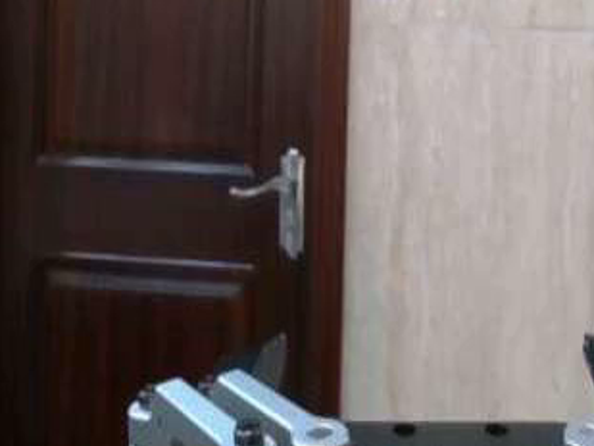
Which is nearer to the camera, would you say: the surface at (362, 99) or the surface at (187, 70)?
The surface at (362, 99).

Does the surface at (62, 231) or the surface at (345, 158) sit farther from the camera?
The surface at (62, 231).

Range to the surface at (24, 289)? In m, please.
Approximately 1.33 m.

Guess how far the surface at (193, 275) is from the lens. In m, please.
Approximately 1.25 m.

